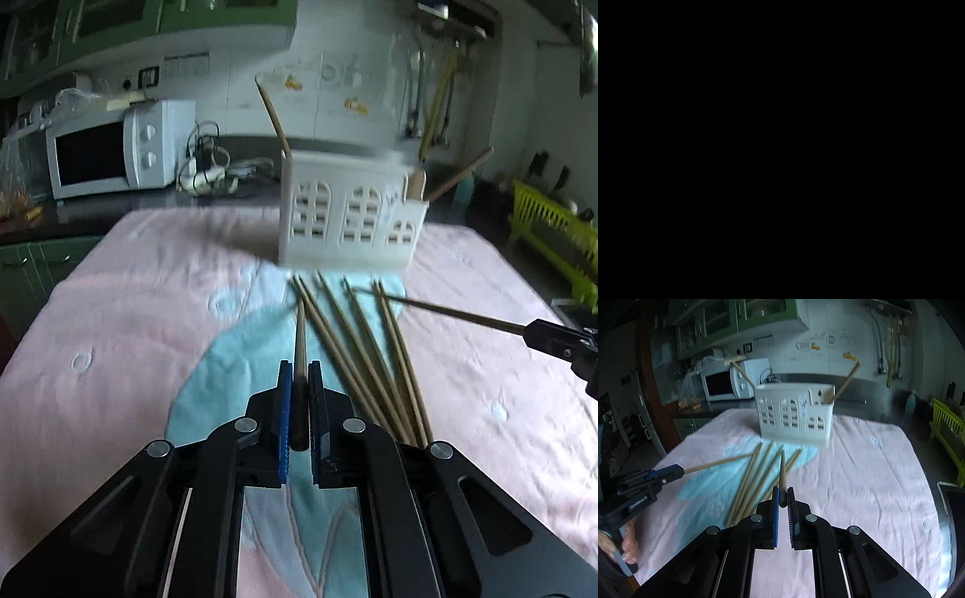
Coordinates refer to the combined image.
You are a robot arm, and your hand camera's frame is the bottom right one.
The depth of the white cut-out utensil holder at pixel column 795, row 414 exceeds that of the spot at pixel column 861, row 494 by 94 mm.
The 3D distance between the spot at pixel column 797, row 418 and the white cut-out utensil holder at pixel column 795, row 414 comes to 11 mm.
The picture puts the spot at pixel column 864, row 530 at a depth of 166 mm.
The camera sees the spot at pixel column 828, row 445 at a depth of 343 mm.
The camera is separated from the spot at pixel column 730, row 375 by 720 mm.
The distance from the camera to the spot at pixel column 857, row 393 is 833 mm.
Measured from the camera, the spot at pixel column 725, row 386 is 806 mm away.
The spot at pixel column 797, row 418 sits 318 mm from the camera.
